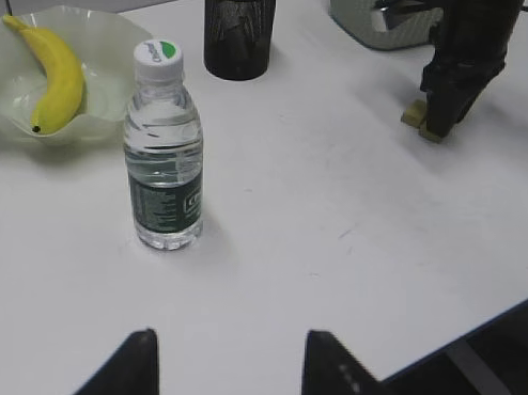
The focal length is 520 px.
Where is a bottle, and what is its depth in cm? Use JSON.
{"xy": [165, 140], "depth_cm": 35.8}
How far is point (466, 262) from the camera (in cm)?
44.7
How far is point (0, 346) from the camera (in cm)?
38.1
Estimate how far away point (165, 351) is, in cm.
38.3
